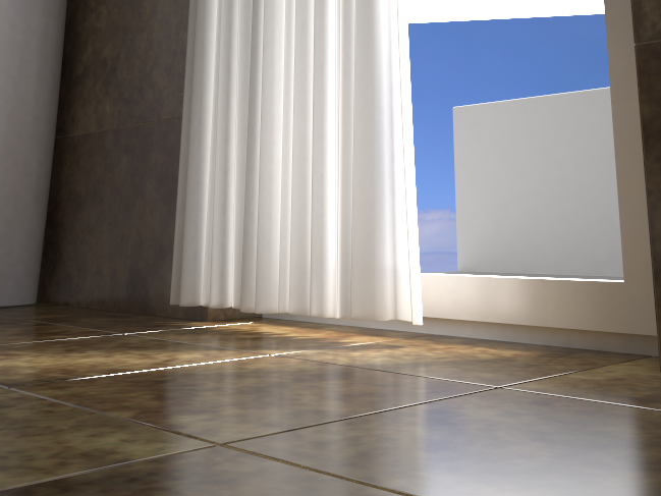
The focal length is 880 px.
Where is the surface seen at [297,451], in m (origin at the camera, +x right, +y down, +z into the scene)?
(-0.02, 0.13, 0.64)

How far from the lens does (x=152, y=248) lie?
5.53ft

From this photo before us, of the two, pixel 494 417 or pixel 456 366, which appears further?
pixel 456 366

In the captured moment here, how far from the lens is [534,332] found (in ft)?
4.08

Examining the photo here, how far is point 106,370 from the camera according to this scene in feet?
3.32

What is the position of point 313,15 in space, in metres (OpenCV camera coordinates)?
(-0.03, -0.35, 1.32)

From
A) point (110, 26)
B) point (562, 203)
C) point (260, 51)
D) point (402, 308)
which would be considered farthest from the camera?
point (562, 203)

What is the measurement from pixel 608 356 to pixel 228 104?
70 centimetres

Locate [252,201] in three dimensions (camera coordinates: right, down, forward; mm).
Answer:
(-122, -73, 1391)

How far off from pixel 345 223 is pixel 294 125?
0.18 metres

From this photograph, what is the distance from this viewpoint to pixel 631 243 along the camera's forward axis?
1.11 meters

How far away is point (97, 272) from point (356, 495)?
4.50 feet

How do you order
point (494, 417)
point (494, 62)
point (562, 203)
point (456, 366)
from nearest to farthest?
point (494, 417)
point (456, 366)
point (562, 203)
point (494, 62)

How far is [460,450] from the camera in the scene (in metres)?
0.64

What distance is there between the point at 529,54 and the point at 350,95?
14738mm

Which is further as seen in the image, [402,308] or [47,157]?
[47,157]

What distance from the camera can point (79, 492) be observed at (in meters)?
0.55

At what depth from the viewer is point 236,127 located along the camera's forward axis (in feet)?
4.69

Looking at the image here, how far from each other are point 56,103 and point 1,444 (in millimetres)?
1347

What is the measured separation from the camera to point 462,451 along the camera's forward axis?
2.10ft

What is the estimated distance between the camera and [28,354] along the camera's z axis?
1139 millimetres

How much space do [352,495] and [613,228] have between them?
3.48m

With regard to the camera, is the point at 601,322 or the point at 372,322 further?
the point at 372,322
